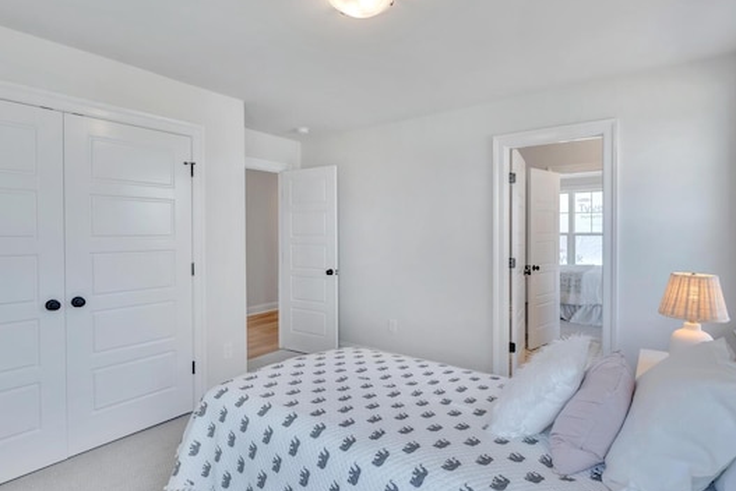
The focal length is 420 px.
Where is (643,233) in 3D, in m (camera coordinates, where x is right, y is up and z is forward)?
(1.89, 0.08, 2.84)

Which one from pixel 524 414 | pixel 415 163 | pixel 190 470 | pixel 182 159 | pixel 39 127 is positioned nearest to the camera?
pixel 524 414

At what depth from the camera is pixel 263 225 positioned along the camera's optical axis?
23.1 ft

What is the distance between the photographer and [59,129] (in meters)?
2.51

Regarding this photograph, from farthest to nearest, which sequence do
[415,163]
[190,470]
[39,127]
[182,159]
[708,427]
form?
1. [415,163]
2. [182,159]
3. [39,127]
4. [190,470]
5. [708,427]

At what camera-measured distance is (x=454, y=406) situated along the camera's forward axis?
179 cm

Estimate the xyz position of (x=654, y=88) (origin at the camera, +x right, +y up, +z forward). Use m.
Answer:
(1.93, 1.06, 2.77)

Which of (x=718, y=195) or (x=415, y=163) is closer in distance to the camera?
(x=718, y=195)

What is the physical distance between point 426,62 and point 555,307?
10.5 feet

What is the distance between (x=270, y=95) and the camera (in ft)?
10.9

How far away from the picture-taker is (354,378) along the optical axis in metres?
2.11

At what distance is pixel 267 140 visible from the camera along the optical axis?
4.55 meters

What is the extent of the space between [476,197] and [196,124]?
2.33m

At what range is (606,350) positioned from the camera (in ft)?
9.67

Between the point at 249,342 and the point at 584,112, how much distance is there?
13.8ft

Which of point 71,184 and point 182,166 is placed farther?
point 182,166

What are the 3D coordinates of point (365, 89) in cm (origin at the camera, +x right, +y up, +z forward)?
(-2, 120, 323)

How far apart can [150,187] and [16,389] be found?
4.52 ft

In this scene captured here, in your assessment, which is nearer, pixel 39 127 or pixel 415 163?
pixel 39 127

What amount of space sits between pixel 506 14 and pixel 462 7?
24 centimetres

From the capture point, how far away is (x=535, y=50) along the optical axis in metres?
2.51

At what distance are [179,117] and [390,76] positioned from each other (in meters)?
1.56

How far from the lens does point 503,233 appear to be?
11.5 feet
